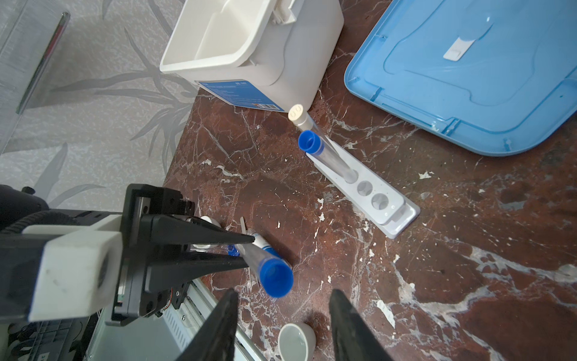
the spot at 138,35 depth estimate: 0.626 m
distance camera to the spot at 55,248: 0.084 m
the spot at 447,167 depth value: 0.236 m
